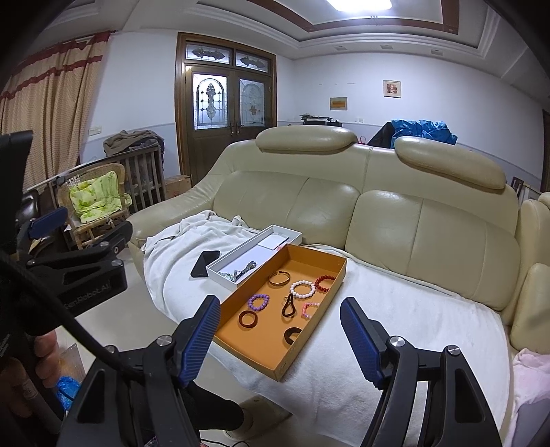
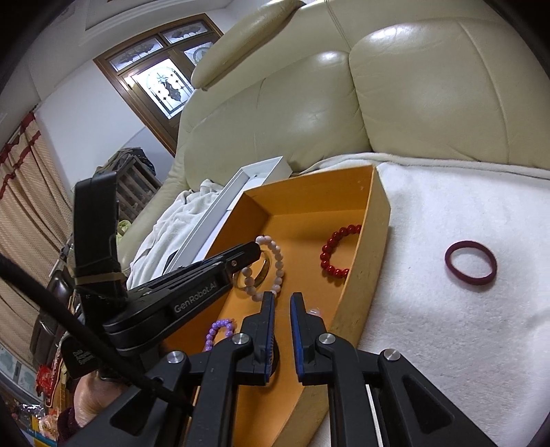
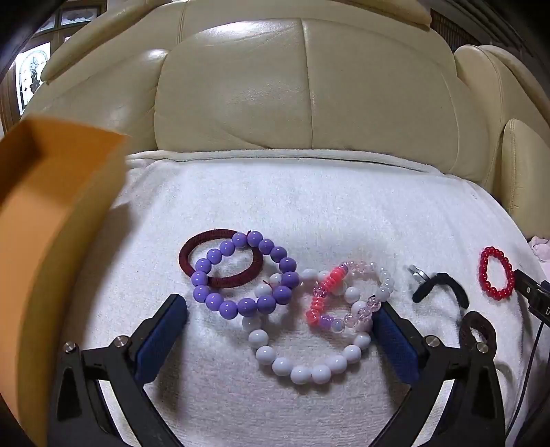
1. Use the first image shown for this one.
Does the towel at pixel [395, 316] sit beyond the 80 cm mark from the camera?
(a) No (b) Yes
a
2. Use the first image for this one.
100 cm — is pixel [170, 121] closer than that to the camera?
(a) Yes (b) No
b
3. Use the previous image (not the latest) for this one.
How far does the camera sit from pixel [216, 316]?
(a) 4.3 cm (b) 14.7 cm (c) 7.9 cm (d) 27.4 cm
d
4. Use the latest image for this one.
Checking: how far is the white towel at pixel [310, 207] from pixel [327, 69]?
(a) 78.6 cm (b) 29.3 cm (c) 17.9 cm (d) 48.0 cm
c
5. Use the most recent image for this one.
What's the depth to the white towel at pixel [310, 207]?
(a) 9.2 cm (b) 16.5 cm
b
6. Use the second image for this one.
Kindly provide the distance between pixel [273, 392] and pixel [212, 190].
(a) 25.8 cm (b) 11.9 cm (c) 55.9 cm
c
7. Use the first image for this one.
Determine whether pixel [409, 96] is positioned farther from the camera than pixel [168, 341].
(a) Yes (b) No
a
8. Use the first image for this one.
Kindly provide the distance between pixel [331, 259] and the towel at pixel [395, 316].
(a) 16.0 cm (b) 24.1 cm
b
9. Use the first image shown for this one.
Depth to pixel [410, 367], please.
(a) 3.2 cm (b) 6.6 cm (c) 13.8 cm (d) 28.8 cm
b
